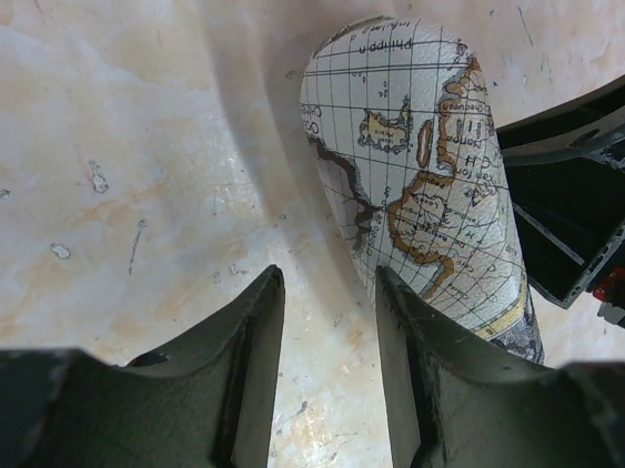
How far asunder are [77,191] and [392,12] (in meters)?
0.14

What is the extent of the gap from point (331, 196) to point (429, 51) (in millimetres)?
64

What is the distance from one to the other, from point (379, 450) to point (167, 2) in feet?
0.75

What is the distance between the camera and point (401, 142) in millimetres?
128

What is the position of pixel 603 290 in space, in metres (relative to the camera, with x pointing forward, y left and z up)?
(0.154, -0.106, -0.021)

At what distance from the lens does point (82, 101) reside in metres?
0.13

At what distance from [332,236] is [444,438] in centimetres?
13.1

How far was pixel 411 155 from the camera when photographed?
12.8 centimetres

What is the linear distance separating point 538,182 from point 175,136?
0.13 metres

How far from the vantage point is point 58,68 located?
0.13 meters

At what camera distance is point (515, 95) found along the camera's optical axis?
23.5 centimetres

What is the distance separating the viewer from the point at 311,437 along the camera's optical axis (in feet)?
0.68

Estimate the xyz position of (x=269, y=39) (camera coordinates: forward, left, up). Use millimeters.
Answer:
(158, 16, 72)

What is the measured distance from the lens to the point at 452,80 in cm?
11.8

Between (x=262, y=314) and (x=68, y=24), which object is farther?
(x=68, y=24)

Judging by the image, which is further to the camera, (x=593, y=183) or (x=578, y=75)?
(x=578, y=75)

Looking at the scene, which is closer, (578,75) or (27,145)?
(27,145)

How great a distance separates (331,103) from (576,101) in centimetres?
10.0

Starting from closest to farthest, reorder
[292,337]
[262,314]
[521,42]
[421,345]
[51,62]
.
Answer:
[421,345]
[262,314]
[51,62]
[292,337]
[521,42]

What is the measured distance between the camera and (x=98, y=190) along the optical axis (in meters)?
0.14

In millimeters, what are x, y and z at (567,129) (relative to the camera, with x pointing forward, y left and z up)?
(162, -99, 41)

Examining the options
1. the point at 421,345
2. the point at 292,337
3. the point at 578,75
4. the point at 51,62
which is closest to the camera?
the point at 421,345

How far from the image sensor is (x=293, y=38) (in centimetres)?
16.2
